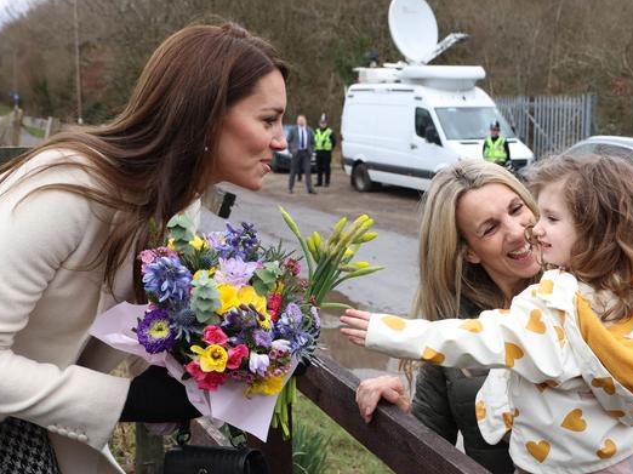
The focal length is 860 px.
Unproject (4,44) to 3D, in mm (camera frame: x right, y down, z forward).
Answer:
(-20090, -12409, 54718)

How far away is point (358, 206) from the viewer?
1676cm

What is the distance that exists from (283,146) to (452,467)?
2.58 feet

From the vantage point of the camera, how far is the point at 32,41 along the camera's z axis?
49.1 m

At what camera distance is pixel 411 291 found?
30.3ft

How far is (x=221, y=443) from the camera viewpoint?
2797mm

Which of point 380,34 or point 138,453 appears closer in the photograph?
point 138,453

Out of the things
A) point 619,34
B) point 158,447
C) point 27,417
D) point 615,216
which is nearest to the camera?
point 27,417

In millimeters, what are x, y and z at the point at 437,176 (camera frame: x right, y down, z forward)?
(355, -179, 2543)

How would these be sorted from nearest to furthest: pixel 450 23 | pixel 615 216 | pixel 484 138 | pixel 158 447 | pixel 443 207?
pixel 615 216, pixel 443 207, pixel 158 447, pixel 484 138, pixel 450 23

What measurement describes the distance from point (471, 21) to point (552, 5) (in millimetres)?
2475

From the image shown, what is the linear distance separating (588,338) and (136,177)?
3.10ft

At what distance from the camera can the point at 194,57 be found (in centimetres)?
172

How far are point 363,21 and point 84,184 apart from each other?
97.5 ft

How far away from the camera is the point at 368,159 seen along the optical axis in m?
18.4

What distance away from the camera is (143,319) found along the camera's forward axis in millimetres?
1562

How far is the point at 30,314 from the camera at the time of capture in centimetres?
162

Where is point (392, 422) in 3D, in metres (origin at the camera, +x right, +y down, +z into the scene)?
(0.16, 0.38, 1.75)

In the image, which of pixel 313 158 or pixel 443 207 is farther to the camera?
pixel 313 158

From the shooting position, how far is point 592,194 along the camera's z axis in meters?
1.87

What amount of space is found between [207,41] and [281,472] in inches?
46.6

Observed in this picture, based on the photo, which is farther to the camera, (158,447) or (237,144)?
(158,447)

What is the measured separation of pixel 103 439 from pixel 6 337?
29cm
